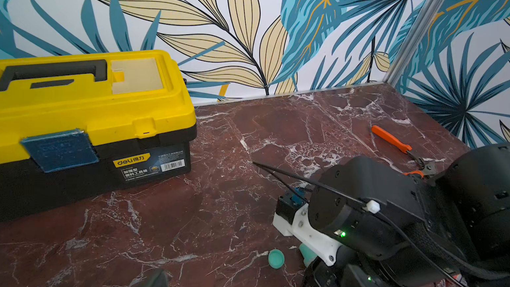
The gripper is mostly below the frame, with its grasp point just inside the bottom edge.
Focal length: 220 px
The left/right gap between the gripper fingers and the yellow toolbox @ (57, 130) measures 255 mm left.
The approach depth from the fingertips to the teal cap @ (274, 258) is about 188 mm.
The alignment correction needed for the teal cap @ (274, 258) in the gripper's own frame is 31 mm right and 228 mm down.
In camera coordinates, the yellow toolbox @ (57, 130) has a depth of 284 mm.
